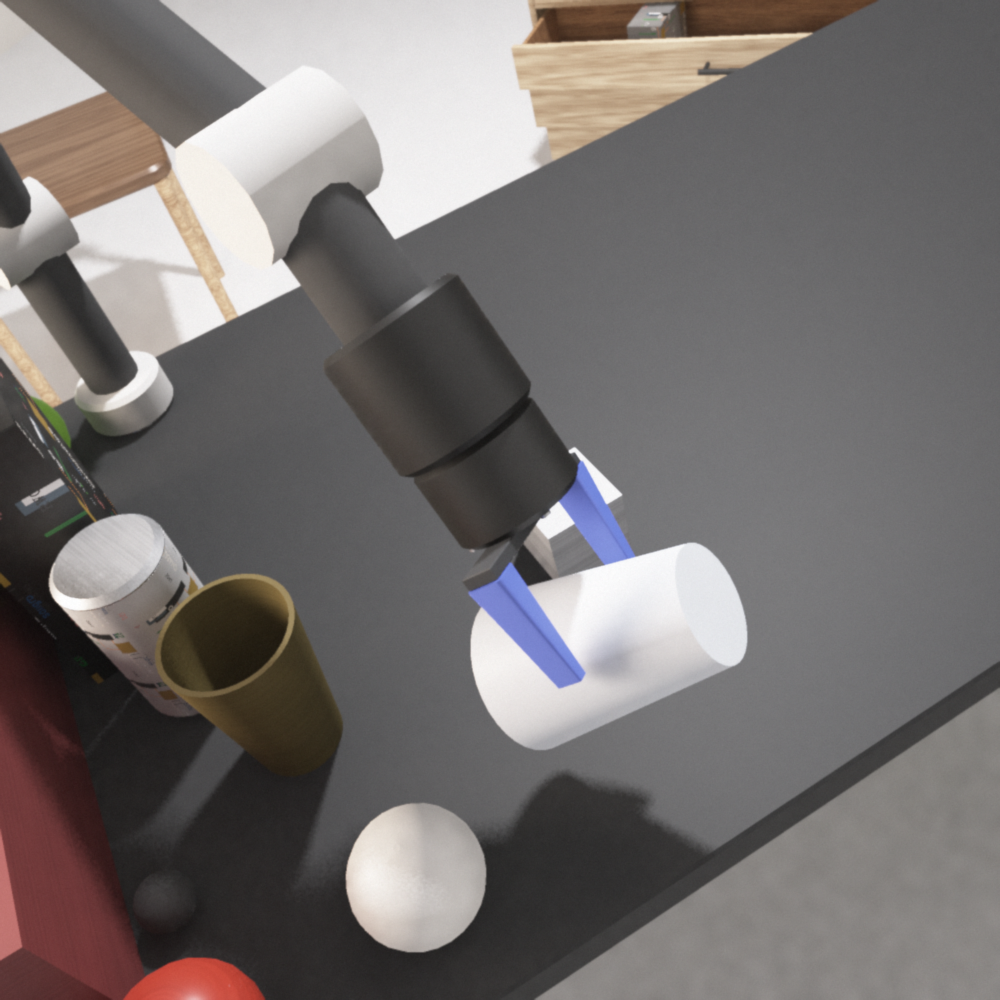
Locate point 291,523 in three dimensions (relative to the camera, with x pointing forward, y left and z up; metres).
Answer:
(0.701, 0.147, -0.017)

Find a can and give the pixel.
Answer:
(126, 596)

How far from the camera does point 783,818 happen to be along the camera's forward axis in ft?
1.65

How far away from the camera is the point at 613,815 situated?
511 millimetres

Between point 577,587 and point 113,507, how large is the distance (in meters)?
0.45

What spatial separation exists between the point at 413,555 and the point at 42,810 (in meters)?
0.26

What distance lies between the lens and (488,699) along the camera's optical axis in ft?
1.46

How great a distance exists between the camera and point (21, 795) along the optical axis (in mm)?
483

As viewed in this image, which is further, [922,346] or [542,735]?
[922,346]

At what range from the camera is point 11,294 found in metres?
2.47

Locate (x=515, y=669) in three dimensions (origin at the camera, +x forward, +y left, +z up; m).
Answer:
(0.435, -0.007, -0.074)

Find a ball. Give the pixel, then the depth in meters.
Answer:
[416, 877], 0.446 meters

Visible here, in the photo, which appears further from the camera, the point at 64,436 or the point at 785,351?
the point at 64,436

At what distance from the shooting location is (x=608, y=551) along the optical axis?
0.47 m

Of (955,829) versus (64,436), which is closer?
(64,436)

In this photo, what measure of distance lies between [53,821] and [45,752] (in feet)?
0.18

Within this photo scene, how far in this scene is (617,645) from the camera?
41.0cm

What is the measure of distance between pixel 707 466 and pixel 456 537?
0.28 metres

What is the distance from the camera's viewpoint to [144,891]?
50.5 centimetres
